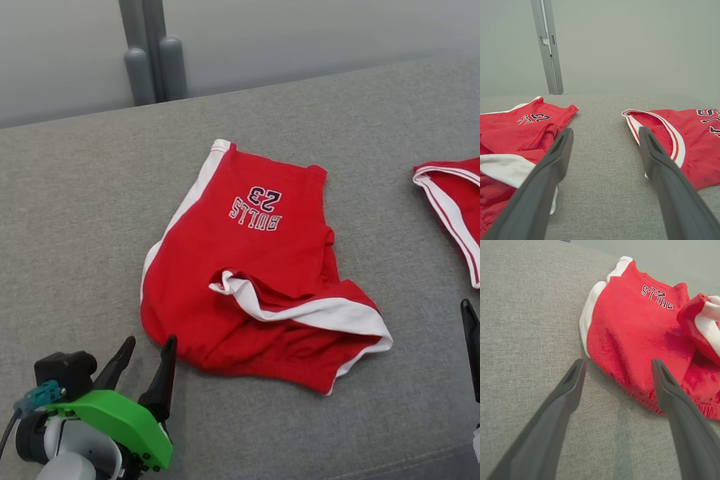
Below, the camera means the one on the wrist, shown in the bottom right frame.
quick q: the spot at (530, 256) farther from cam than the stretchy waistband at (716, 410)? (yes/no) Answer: yes
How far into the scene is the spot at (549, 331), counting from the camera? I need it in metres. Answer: approximately 0.159 m
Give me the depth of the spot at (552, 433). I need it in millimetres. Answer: approximately 68 mm
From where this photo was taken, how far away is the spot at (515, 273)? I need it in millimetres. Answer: approximately 190 mm
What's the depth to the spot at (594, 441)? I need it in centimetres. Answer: approximately 12.3 cm
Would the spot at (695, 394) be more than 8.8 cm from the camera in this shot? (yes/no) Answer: yes
